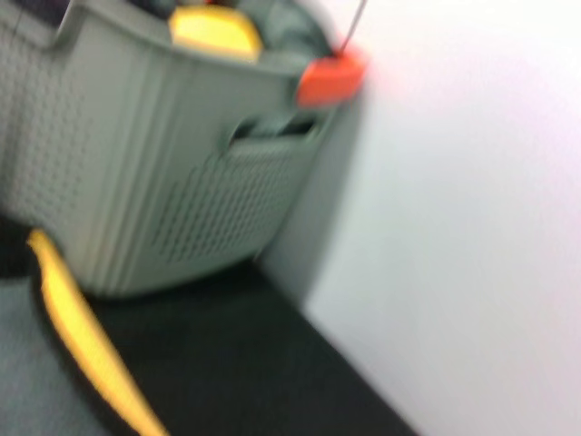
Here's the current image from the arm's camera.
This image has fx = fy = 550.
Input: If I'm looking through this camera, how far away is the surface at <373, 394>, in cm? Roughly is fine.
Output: 42 cm
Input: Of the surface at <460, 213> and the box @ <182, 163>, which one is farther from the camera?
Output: the surface at <460, 213>
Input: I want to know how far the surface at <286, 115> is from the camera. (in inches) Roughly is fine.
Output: 16 in
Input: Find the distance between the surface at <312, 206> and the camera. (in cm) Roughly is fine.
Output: 50 cm
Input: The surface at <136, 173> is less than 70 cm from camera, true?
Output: yes
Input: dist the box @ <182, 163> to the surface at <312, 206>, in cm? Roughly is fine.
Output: 18 cm
